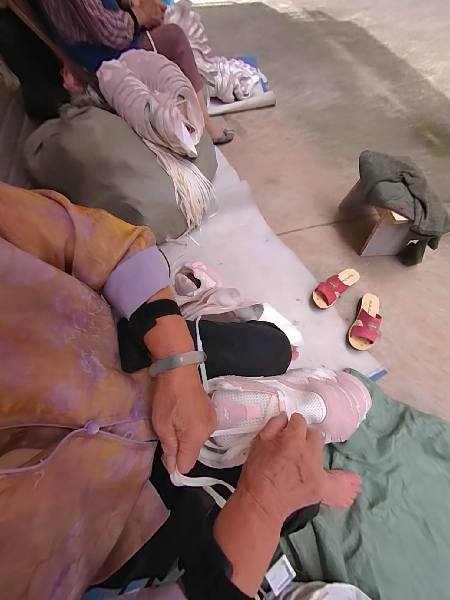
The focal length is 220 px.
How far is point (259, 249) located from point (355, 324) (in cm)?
47.6

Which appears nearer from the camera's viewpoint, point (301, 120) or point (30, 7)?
point (30, 7)

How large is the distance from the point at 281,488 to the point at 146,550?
0.856 feet

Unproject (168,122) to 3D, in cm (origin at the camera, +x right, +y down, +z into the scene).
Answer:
(-20.0, -63.2, 79.9)

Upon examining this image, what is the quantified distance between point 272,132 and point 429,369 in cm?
141.5

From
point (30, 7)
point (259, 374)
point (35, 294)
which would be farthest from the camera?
point (30, 7)

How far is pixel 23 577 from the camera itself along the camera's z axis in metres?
0.152

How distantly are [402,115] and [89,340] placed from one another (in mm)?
2138

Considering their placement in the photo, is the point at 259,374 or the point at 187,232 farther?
the point at 187,232

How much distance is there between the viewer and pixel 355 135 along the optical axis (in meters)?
1.326

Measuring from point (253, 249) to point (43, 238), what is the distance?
2.779 ft

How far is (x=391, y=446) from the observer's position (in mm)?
641

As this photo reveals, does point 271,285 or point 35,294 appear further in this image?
point 271,285

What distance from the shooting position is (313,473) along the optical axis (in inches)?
9.05

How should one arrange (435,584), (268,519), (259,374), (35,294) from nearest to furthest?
(35,294) < (268,519) < (259,374) < (435,584)

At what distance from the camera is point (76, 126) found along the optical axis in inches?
28.25

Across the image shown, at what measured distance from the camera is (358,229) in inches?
40.39

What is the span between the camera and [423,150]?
1.281 m

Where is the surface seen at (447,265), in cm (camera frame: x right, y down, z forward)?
(93.3, -14.3, 93.8)

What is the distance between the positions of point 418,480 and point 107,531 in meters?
0.822

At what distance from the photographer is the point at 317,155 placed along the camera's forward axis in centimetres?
126.6

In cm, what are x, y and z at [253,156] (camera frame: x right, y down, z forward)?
(15.9, -80.2, 124.8)

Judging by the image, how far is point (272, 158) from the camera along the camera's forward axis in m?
1.245
